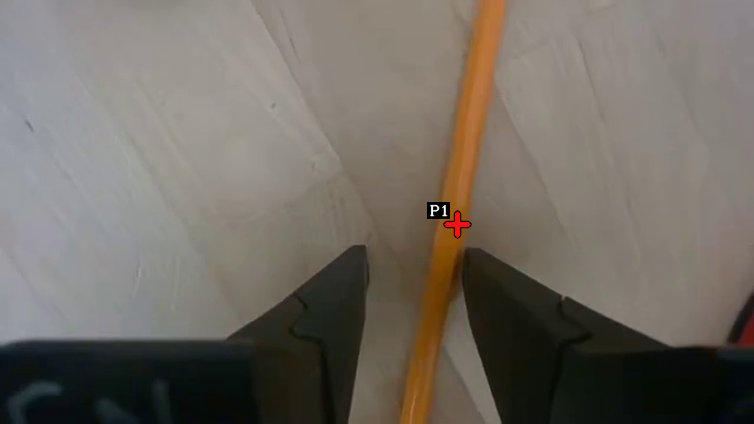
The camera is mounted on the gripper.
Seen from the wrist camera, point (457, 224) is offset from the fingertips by 1.1cm right.
